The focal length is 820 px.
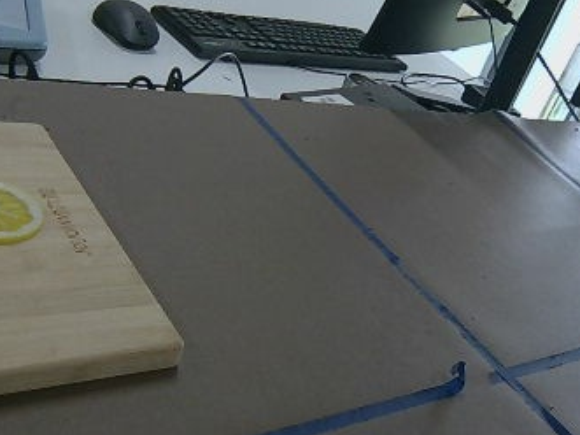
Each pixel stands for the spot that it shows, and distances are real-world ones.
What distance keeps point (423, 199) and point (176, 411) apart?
14.68 inches

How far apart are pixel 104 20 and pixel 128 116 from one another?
44.8cm

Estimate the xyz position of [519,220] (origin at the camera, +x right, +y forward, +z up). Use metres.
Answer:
(0.213, 0.742, -0.002)

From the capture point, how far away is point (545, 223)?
0.76 meters

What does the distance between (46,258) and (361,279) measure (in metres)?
0.21

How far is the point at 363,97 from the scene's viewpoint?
3.058 ft

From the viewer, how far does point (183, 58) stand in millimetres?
1060

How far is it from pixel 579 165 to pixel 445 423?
57.5 centimetres

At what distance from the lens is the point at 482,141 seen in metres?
0.90

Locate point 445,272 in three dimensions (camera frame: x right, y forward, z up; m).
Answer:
(0.118, 0.610, -0.042)

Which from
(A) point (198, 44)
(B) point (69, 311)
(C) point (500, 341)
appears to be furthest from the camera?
(A) point (198, 44)

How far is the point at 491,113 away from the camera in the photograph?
39.40 inches

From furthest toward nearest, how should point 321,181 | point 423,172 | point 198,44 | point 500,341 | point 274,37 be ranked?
1. point 274,37
2. point 198,44
3. point 423,172
4. point 321,181
5. point 500,341

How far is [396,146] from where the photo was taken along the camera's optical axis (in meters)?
0.80

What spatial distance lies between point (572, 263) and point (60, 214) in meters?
0.44

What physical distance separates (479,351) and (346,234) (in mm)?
137

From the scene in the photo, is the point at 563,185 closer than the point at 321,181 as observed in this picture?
No

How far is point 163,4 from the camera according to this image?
1.21 meters

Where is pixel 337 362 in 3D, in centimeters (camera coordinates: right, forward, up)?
(2.8, 47.3, -8.4)

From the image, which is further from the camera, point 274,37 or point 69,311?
point 274,37

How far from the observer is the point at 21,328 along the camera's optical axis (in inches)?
15.62

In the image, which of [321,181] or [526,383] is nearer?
[526,383]

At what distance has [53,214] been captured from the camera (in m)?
0.48
